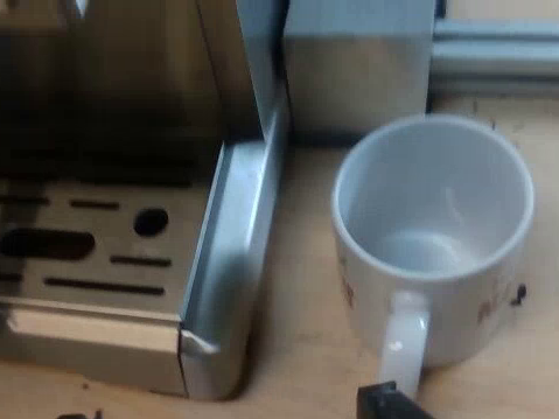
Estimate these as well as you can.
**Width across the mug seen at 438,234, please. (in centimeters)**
Something like 7.8 centimeters.

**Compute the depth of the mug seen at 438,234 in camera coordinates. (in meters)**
Depth: 0.381 meters.

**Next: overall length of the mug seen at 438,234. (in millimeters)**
My estimate is 125 millimeters.

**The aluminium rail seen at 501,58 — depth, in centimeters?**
Maybe 40.3 centimeters.

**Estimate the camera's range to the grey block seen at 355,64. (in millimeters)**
386 millimeters or so.

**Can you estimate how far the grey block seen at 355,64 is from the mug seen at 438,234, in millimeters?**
That's roughly 101 millimeters.

